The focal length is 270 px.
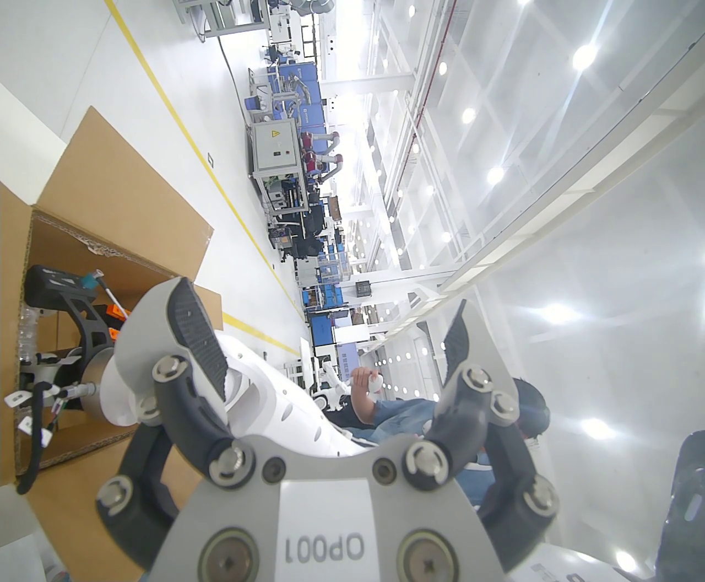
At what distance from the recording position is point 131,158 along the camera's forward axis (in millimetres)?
331

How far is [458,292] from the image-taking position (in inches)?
198.25

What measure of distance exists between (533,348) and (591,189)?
199.9cm

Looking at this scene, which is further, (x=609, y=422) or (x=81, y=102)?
(x=609, y=422)

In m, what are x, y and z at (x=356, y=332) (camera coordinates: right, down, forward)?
(0.525, 1.133, 6.718)

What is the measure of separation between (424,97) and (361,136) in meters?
1.975

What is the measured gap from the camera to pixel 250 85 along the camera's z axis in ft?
14.283

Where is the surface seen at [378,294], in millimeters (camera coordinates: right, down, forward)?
(985, 151, 6096)

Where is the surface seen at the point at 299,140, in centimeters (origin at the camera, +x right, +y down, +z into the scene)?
(-62.4, -257.3, 458.0)

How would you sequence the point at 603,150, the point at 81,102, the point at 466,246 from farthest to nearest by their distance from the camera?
the point at 466,246, the point at 603,150, the point at 81,102

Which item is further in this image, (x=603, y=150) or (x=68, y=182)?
(x=603, y=150)

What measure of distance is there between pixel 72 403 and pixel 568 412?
412.9cm

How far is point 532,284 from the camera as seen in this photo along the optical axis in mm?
3233

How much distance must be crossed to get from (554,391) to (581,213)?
2.070 meters

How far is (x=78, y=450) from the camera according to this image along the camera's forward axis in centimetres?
22.8

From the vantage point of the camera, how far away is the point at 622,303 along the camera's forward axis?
217.2 cm

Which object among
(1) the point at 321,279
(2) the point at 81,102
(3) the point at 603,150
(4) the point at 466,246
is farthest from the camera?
(1) the point at 321,279

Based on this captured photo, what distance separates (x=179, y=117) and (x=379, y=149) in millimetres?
5330

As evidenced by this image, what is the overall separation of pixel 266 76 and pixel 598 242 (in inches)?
210.59

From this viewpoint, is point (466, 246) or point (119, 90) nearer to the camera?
point (119, 90)

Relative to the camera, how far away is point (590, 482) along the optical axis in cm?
257.1

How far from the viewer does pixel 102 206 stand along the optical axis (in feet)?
0.984

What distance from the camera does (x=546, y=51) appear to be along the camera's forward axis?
235.9 cm
